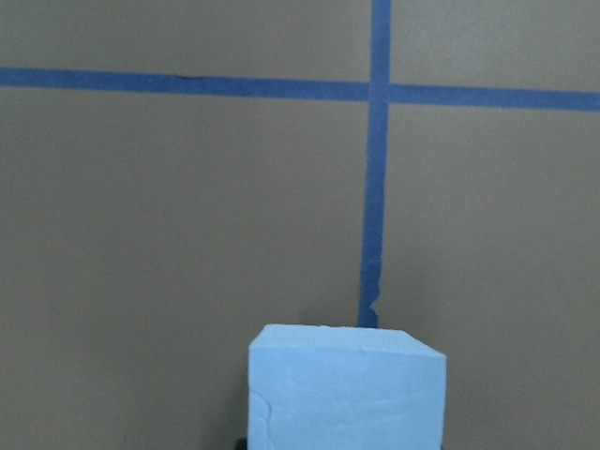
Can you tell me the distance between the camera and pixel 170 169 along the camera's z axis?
21.7cm

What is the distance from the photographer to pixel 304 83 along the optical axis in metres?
0.22

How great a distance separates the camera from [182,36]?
0.23 metres

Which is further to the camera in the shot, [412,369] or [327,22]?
[327,22]

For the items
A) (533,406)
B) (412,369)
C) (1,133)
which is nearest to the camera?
(412,369)

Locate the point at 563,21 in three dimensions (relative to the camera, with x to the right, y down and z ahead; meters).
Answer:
(0.137, -0.105, 0.223)

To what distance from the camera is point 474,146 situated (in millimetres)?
215

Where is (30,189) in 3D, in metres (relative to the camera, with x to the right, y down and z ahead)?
(-0.136, -0.017, 0.217)

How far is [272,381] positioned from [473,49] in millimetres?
191

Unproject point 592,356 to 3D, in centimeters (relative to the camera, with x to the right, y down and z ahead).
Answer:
(13.7, 6.2, 20.2)

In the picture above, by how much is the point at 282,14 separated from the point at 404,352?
0.592 ft

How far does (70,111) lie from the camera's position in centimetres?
22.2

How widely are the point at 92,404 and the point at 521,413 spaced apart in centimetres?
20.1

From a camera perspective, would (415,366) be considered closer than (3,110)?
Yes

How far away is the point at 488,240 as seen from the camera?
21.0 centimetres

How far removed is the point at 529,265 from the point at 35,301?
240mm

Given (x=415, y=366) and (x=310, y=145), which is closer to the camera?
(x=415, y=366)

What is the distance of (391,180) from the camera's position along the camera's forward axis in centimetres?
21.4

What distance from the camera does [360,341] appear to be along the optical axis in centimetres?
14.1

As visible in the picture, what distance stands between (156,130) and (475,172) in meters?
0.16

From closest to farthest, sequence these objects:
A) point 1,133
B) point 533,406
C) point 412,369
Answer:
1. point 412,369
2. point 533,406
3. point 1,133

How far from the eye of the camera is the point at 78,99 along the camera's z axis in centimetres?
22.2

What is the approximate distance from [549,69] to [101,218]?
238 millimetres
